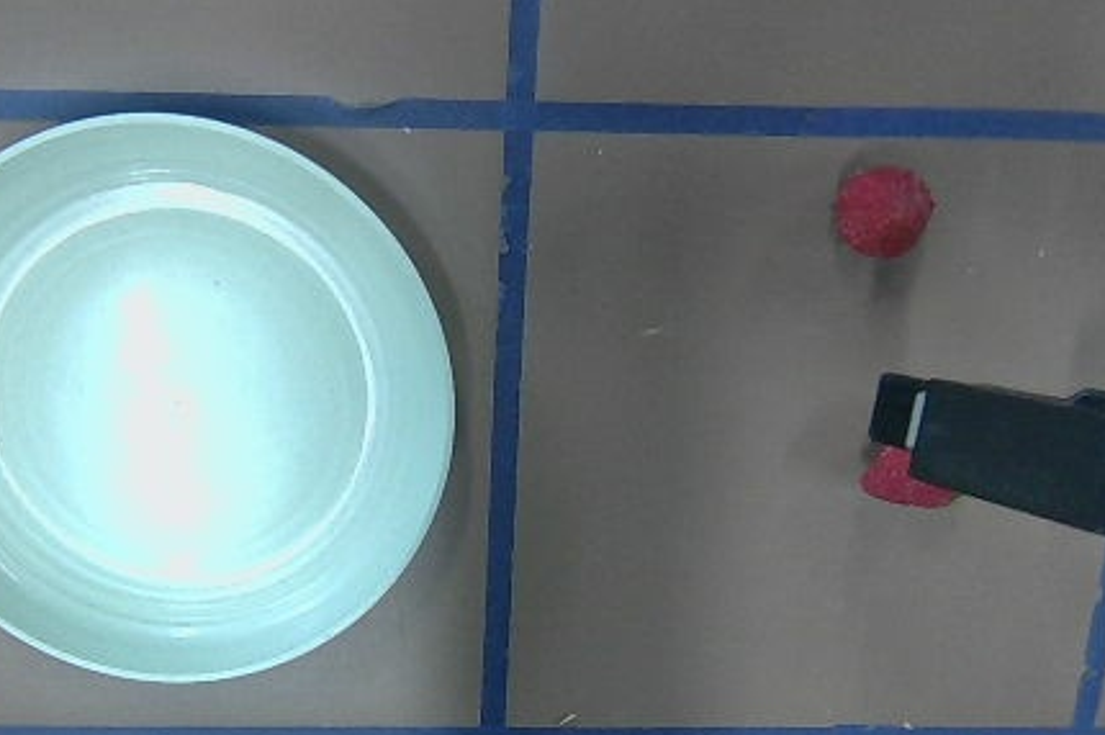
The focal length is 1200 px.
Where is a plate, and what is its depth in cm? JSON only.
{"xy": [163, 399], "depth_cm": 42.3}
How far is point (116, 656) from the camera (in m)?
0.434
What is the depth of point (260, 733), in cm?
47.0
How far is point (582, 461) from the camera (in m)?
0.442
